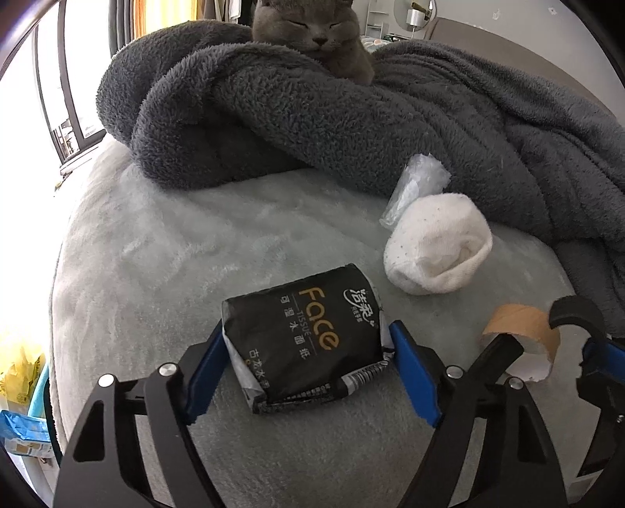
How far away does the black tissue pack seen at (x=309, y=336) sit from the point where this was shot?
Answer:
3.8 inches.
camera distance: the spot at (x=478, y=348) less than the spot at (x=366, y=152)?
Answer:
Yep.
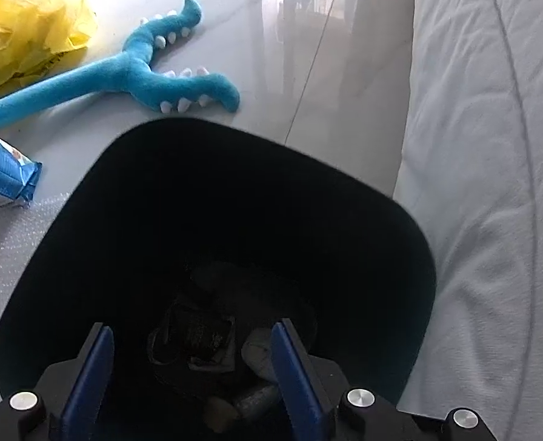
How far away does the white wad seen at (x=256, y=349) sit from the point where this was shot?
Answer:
15.8 inches.
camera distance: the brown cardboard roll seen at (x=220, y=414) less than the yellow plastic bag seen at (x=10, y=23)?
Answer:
Yep.
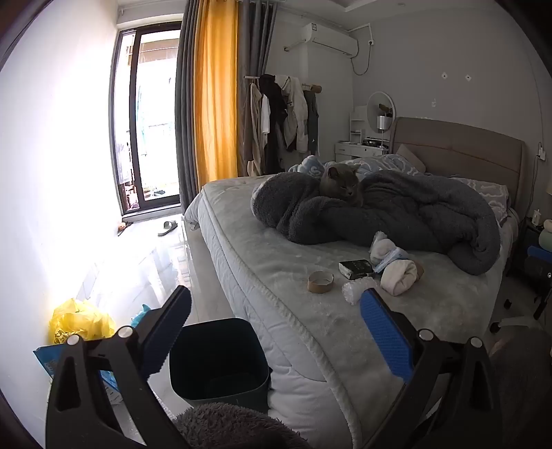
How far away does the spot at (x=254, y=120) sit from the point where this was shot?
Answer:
68.7 inches.
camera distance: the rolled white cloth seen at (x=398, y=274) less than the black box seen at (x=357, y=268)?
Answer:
Yep.
